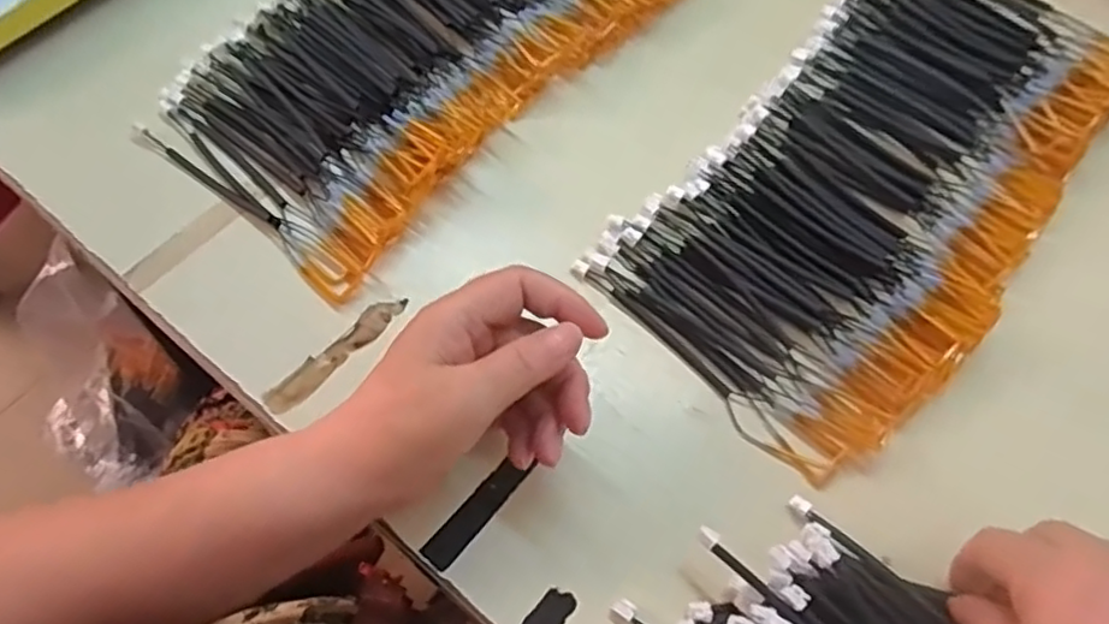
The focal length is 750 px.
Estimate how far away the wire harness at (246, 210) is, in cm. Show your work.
Edges: (143, 129), (353, 297)
Real size ≈ 14.5 cm
Size in pixels = √((353 − 143)² + (297 − 129)²) = 269 px
Distance from the camera = focal length × real size ÷ size in pixels = 750 × 14.5 ÷ 269 = 40.4 cm
